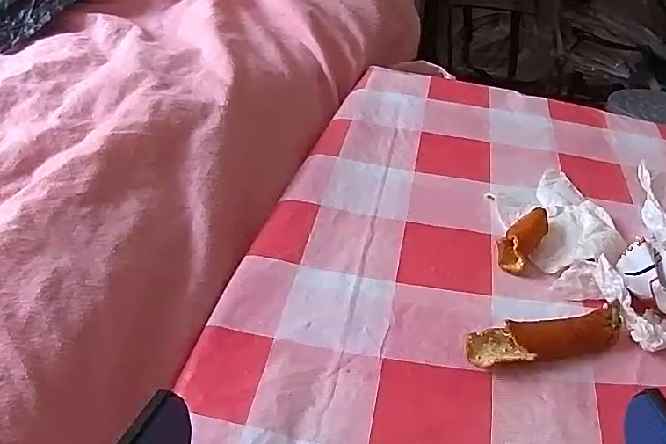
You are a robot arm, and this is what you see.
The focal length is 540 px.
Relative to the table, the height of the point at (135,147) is 5 cm.
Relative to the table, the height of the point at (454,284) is 0 cm.
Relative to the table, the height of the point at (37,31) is 6 cm.
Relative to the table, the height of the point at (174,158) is 3 cm.
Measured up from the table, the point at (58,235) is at 4 cm.
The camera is 22 cm above the table.
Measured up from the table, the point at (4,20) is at 8 cm.
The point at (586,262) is 2 cm above the table.
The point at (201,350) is 0 cm above the table.
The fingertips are 11 cm off the table.
